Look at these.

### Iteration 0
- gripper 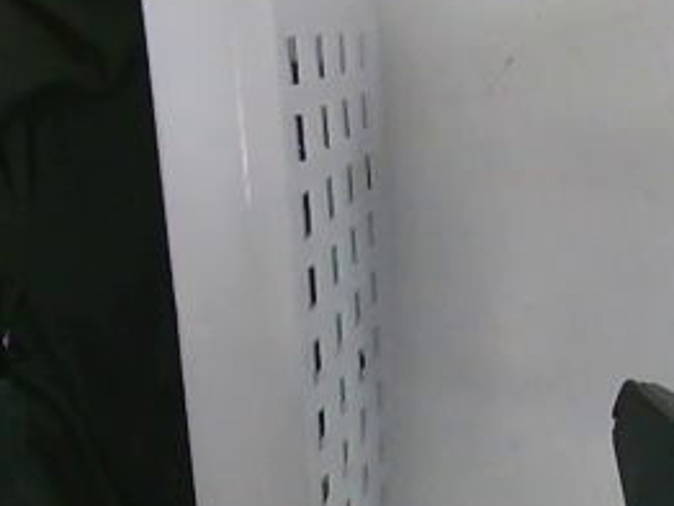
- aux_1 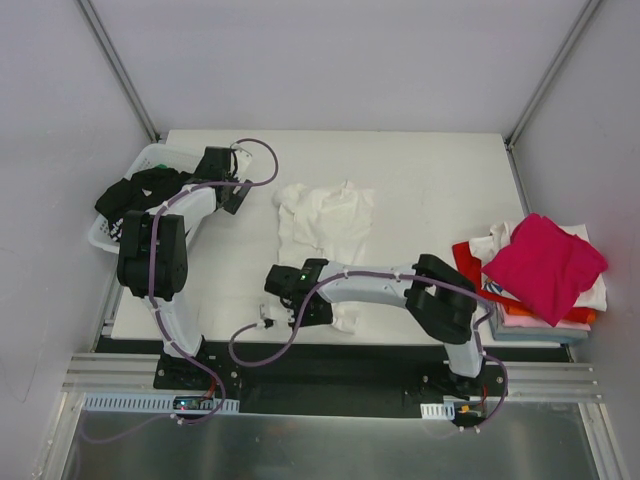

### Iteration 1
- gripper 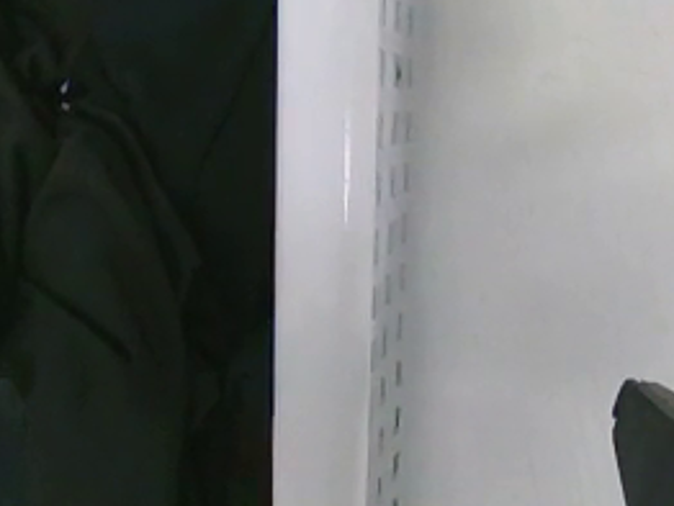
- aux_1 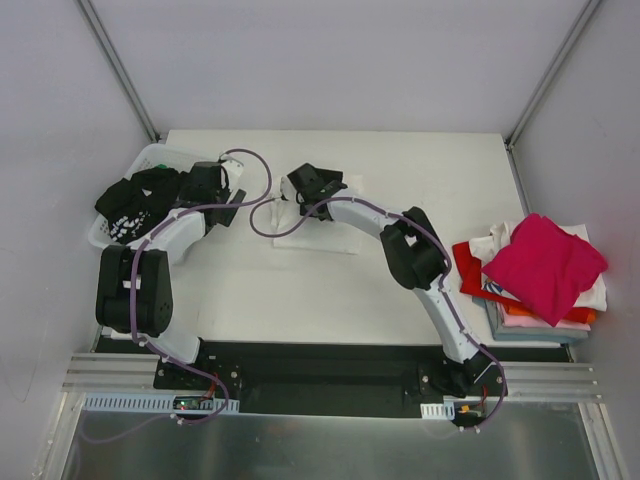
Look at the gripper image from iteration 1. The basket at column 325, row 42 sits 12.2 centimeters from the camera.
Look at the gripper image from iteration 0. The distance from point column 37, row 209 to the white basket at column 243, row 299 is 12.0 centimeters.
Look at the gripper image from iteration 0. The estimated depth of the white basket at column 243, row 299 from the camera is 9.6 centimeters.
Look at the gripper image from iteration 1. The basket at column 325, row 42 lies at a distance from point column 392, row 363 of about 12.4 centimeters.
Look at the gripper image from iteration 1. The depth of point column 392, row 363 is 23.4 centimeters.
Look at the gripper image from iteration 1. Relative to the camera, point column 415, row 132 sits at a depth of 23.2 centimeters.
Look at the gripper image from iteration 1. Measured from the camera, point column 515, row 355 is 22.7 centimeters away.
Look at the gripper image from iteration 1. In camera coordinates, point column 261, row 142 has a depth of 20.3 centimeters.
